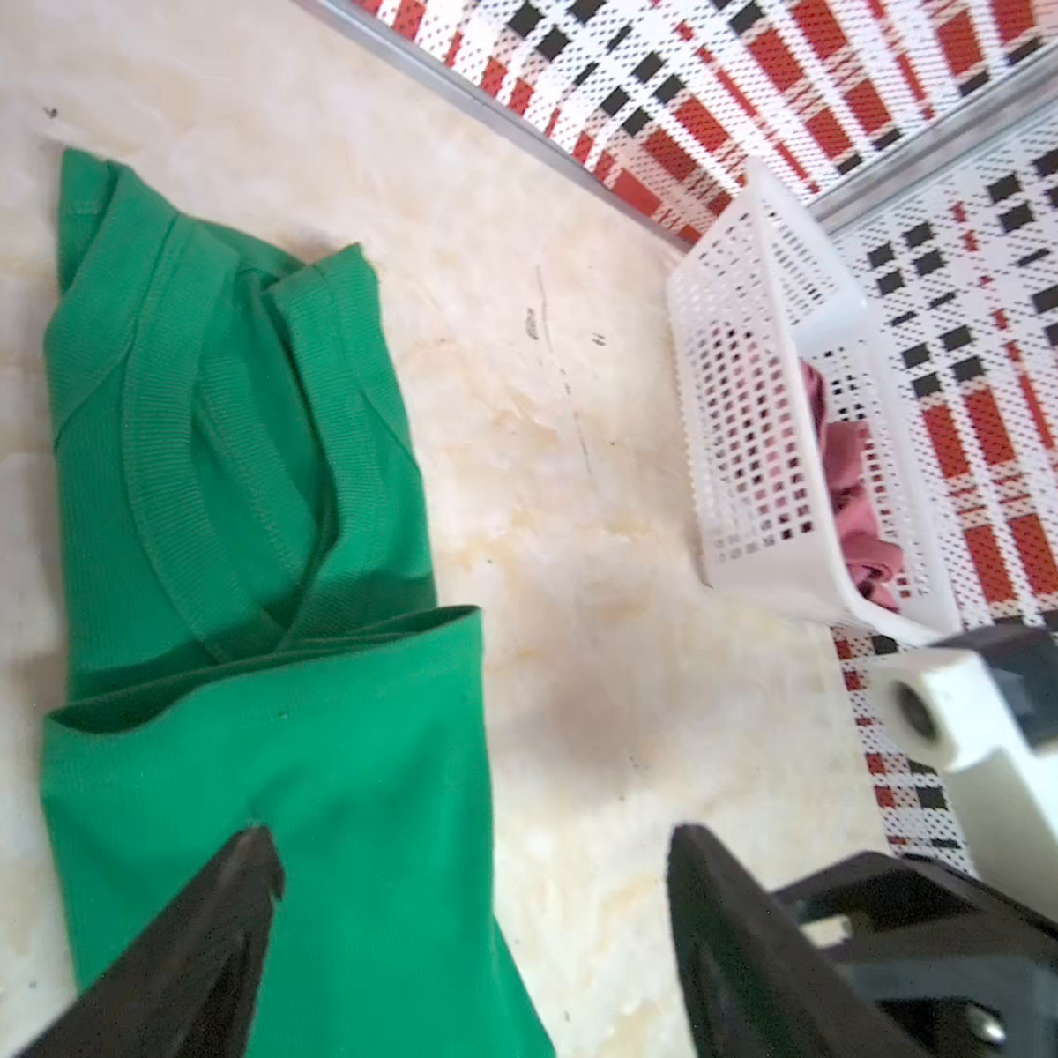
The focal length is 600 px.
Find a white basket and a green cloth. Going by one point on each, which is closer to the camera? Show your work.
White basket: pixel (760, 266), depth ≈ 43.5 cm
Green cloth: pixel (278, 674), depth ≈ 19.0 cm
Compare the depths: 19.0 < 43.5
Closer to the camera: green cloth
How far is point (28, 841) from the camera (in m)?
0.169
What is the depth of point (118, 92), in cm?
24.9
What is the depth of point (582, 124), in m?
0.525
